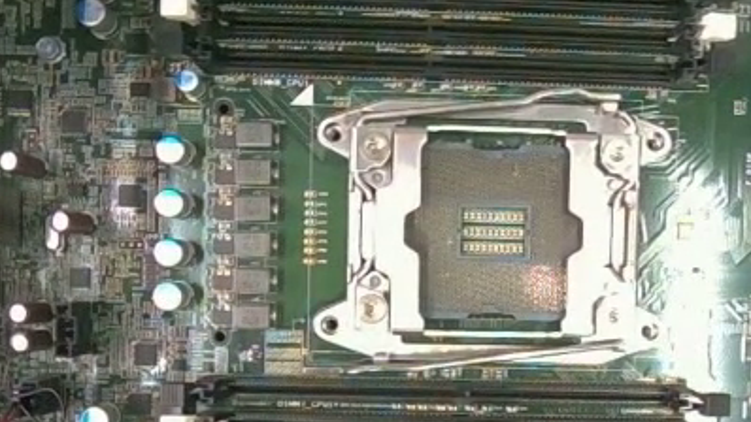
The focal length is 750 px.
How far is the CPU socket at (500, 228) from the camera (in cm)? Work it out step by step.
Real size ≈ 8.5 cm
Edges: (348, 228), (638, 228)
Size in the image = 638 − 348 = 290 px
Depth = focal length × real size ÷ size in the image = 750 × 8.5 ÷ 290 = 22.0 cm
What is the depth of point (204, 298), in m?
0.218
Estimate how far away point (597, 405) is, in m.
0.220
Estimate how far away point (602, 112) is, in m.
0.216
